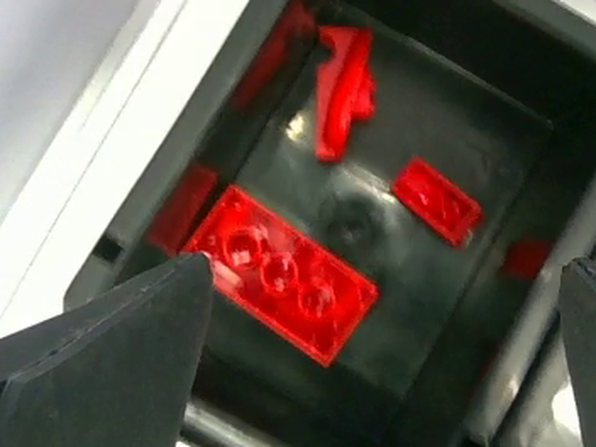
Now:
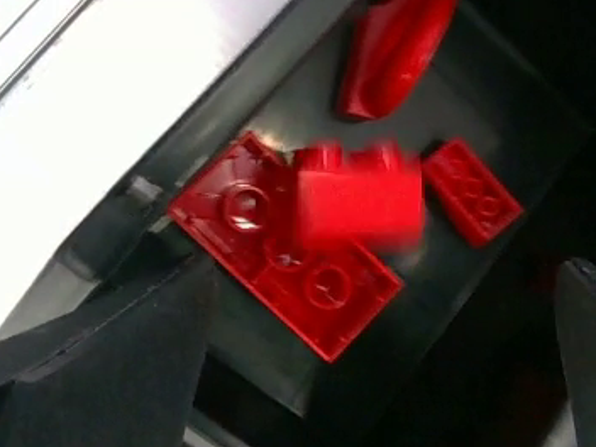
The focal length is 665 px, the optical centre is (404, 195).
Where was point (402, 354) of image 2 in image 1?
[410, 351]
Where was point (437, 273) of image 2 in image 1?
[430, 276]
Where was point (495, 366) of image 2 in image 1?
[468, 347]
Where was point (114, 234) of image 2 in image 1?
[101, 276]
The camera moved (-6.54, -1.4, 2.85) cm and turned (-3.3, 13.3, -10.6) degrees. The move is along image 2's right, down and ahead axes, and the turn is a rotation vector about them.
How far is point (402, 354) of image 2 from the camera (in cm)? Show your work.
In image 1: (410, 351)
Lens distortion: small
Corrected for the turn = (410, 351) rotated by (3.3, -13.3, 10.6) degrees = (229, 299)
Disparity in x = 229 - 402 = -173 px
Pixels from centre = 229 - 404 = -175 px
Depth = (focal length × move right - pixels from centre × move ahead) / disparity = (665 × (-6.54) - (-175) × 2.85) / (-173) = (-4349.1 - (-498.75)) / (-173) = -3850.35 / (-173) = 22.3 cm
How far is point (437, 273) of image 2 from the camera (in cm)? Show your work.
In image 1: (430, 276)
Lens distortion: small
Corrected for the turn = (430, 276) rotated by (3.3, -13.3, 10.6) degrees = (263, 228)
Disparity in x = 263 - 437 = -174 px
Pixels from centre = 263 - 404 = -141 px
Depth = (focal length × move right - pixels from centre × move ahead) / disparity = (665 × (-6.54) - (-141) × 2.85) / (-174) = (-4349.1 - (-401.85)) / (-174) = -3947.25 / (-174) = 22.7 cm
